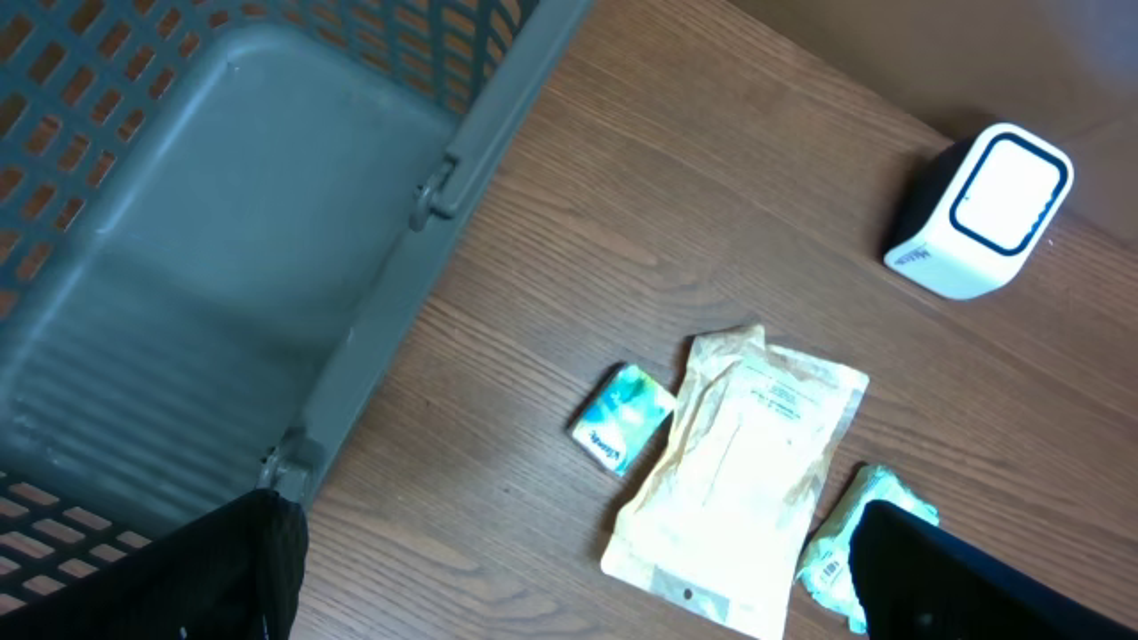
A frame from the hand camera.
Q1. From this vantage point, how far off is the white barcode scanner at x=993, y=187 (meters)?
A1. 0.458 meters

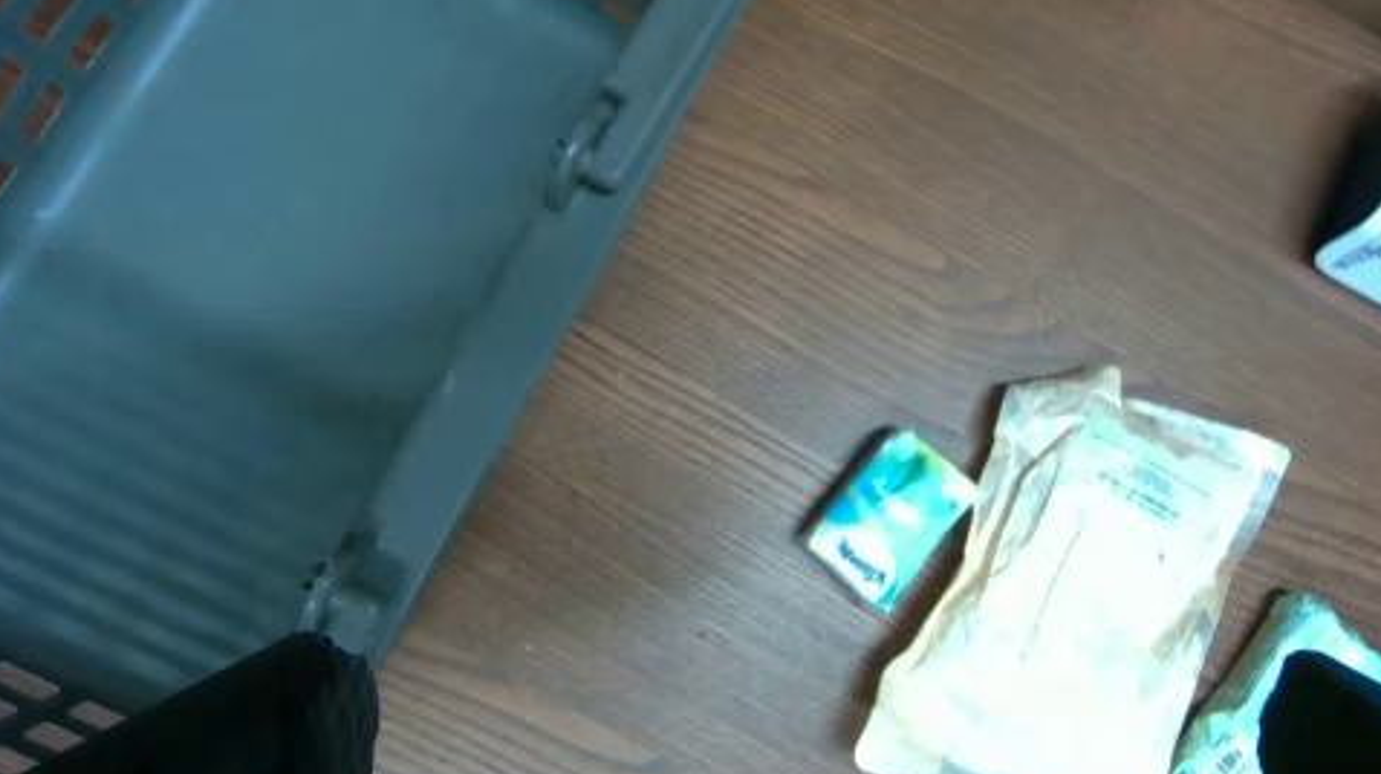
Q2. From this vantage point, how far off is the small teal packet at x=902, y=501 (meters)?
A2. 0.440 meters

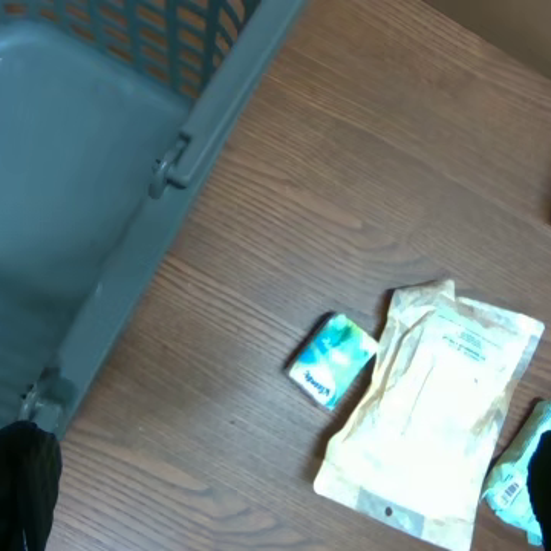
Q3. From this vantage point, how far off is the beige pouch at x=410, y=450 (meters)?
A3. 0.436 meters

